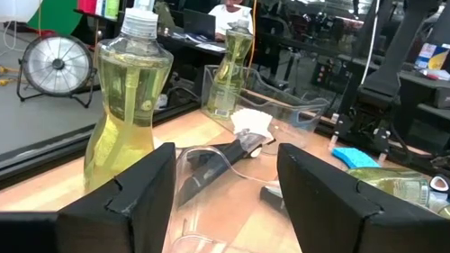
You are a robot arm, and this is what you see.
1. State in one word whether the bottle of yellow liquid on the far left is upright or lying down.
Upright
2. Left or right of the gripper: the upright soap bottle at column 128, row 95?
left
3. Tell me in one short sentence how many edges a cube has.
A cube has twelve edges.
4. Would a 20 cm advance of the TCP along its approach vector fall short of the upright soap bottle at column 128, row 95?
nope
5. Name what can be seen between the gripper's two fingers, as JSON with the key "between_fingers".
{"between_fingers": "clear container"}
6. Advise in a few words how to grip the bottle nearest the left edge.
Gently around its narrow waist.
